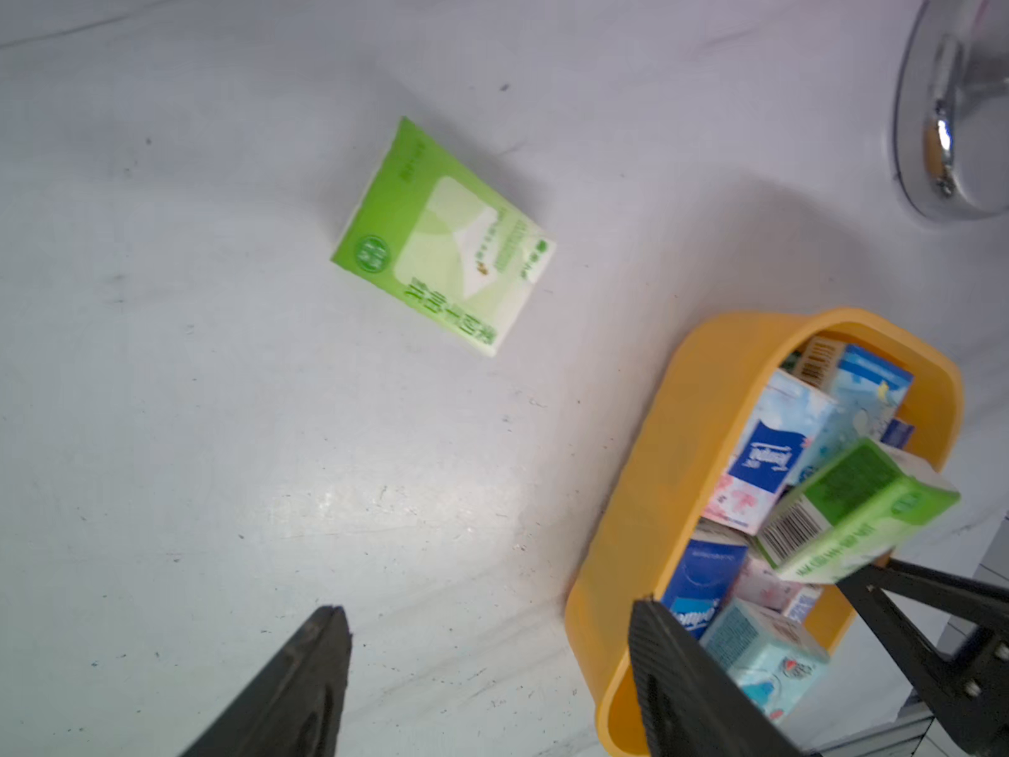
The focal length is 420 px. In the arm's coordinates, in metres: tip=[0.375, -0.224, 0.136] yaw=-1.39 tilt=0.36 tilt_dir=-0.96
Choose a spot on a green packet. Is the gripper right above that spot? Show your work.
Green packet: pixel (437, 240)
Going straight down, the gripper lands at: (390, 414)
Offset right in the image ≈ 0.017 m
Offset up in the image ≈ 0.074 m
Image right, in the arm's axes = (cos(yaw), sin(yaw)) = (cos(-1.39), sin(-1.39)) = (0.180, -0.984)
Image up, in the arm's axes = (-sin(yaw), cos(yaw)) = (0.984, 0.180)
Move = offset right * image right + offset up * image up = 0.017 * (0.180, -0.984) + 0.074 * (0.984, 0.180) = (0.076, -0.003) m
Target = tip + move = (0.375, -0.224) + (0.076, -0.003) = (0.451, -0.227) m
Length of the move = sqrt(0.076^2 + (-0.003)^2) = 0.076 m
Lined up (within 0.02 m)? 0.076 >= 0.02, so no
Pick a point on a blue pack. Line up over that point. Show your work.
Blue pack: pixel (715, 556)
Going straight down, the gripper lands at: (390, 414)
Offset right in the image ≈ 0.145 m
Offset up in the image ≈ -0.066 m
Image right, in the arm's axes = (cos(yaw), sin(yaw)) = (cos(-1.39), sin(-1.39)) = (0.180, -0.984)
Image up, in the arm's axes = (-sin(yaw), cos(yaw)) = (0.984, 0.180)
Move = offset right * image right + offset up * image up = 0.145 * (0.180, -0.984) + (-0.066) * (0.984, 0.180) = (-0.039, -0.155) m
Target = tip + move = (0.375, -0.224) + (-0.039, -0.155) = (0.336, -0.379) m
Length of the move = sqrt((-0.039)^2 + (-0.155)^2) = 0.160 m
Lined up already (within 0.02 m)? 0.160 >= 0.02, so no
